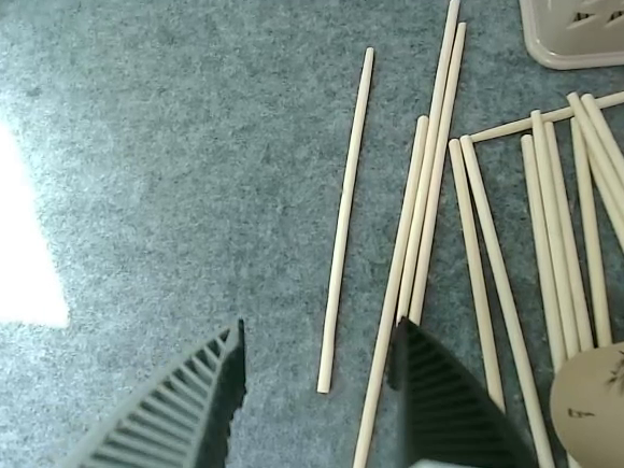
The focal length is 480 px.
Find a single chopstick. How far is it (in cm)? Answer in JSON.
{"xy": [345, 223], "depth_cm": 25.5}
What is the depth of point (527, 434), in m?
0.216
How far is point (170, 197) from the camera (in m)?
0.278
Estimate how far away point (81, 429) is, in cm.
25.1
